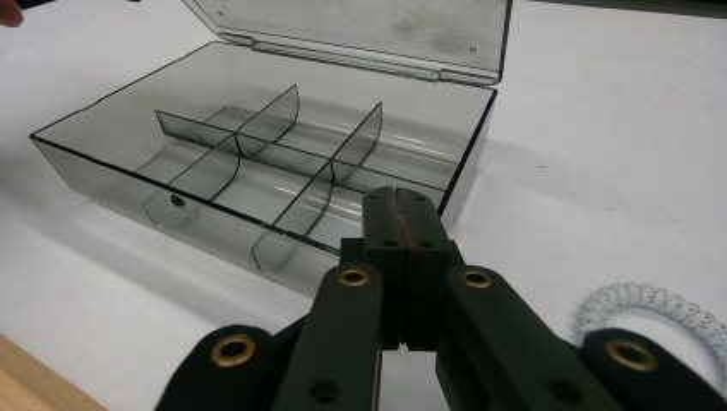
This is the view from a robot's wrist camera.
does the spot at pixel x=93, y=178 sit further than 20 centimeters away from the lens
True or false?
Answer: false
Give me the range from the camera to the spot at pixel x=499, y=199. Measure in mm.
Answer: 189 millimeters
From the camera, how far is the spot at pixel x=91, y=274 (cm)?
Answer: 16.2 centimeters
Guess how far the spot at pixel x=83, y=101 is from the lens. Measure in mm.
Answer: 281 millimeters
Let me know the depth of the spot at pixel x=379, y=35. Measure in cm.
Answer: 18.7 centimeters
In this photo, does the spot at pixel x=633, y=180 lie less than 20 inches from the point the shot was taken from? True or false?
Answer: true
